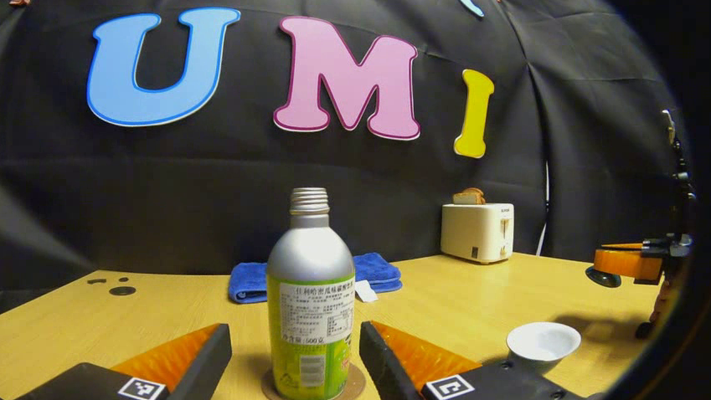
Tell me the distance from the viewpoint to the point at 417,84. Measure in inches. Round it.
19 in
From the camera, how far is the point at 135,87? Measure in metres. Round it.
0.26 m
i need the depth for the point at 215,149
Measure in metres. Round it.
0.35 m
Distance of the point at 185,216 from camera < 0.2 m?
no
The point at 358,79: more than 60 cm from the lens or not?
no
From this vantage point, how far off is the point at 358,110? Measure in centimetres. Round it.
43 cm
